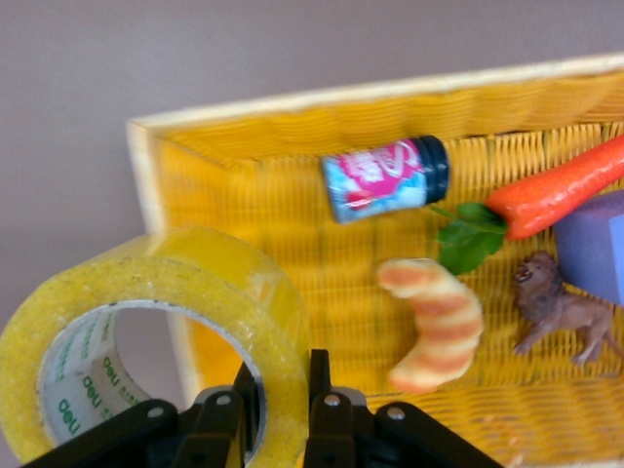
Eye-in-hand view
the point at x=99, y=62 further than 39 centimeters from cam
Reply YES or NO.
NO
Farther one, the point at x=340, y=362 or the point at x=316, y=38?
The point at x=340, y=362
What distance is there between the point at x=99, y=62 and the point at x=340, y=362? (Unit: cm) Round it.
Approx. 30 centimeters
